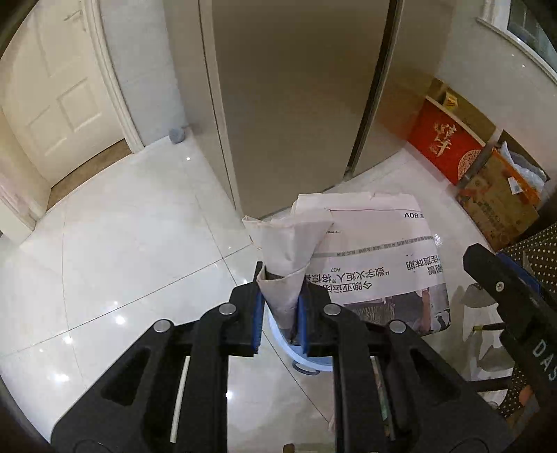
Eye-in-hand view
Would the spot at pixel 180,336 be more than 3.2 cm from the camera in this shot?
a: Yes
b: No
a
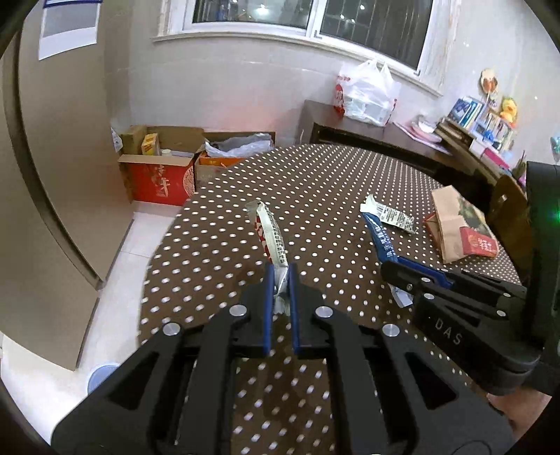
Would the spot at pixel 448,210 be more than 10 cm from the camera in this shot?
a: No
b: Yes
b
